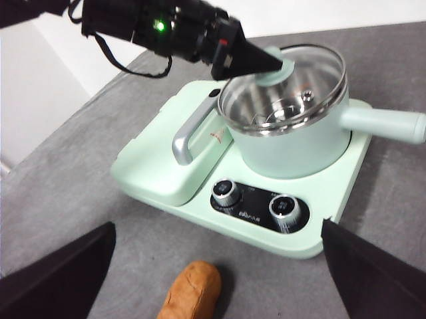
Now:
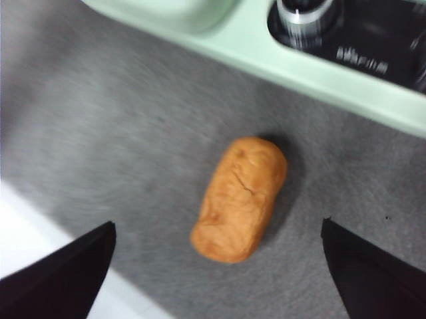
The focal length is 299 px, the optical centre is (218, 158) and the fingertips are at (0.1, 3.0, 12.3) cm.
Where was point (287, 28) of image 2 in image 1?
[218, 202]
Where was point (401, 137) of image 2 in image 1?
[285, 264]
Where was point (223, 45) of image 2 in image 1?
[191, 211]
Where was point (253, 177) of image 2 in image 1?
[196, 278]
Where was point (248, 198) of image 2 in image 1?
[192, 291]
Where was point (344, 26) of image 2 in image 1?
[242, 202]
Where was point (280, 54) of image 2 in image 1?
[216, 215]
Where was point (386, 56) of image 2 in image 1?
[259, 214]
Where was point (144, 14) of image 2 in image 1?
[153, 196]
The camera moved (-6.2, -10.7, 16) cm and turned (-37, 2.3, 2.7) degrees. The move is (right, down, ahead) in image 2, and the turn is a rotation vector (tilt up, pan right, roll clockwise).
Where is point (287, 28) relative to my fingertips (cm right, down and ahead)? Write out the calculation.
Match in image 1: (218, 202)
Lens distortion: small
Corrected for the turn = (218, 202) rotated by (37, -2.3, -2.7) degrees = (202, -5)
Disparity in x = 202 - 287 = -85 px
Pixels from centre = 202 - 218 = -16 px
Depth = (focal length * move right - pixels from centre * move ahead) / disparity = (299 * (-6.2) - (-16) * 16) / (-85) = (-1853.8 - (-256)) / (-85) = -1597.8 / (-85) = 18.8 cm
Right of the camera = (x - centre x) * depth / focal length = (287 - 218) * 18.8 / 299 = 4.3 cm
Down from the camera = (y - centre y) * depth / focal length = (28 - 158) * 18.8 / 299 = -8.2 cm
From the fingertips = (right, down, depth) - fingertips = (4.3, -8.2, 18.8) - (0.1, 3.0, 12.3) = (4.2, -11.2, 6.5) cm
Is that point where the fingertips would close? no
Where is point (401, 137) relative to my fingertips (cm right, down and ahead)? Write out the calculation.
Match in image 1: (285, 264)
Lens distortion: small
Corrected for the turn = (285, 264) rotated by (37, -2.3, -2.7) degrees = (272, 61)
Disparity in x = 272 - 401 = -129 px
Pixels from centre = 272 - 218 = 54 px
Depth = (focal length * move right - pixels from centre * move ahead) / disparity = (299 * (-6.2) - 54 * 16) / (-129) = (-1853.8 - 864) / (-129) = -2717.8 / (-129) = 21.1 cm
Right of the camera ≈ 12.8 cm
Down from the camera ≈ -1.4 cm
From the fingertips = (right, down, depth) - fingertips = (12.8, -1.4, 21.1) - (0.1, 3.0, 12.3) = (12.7, -4.4, 8.8) cm
Is that point where the fingertips would close? no
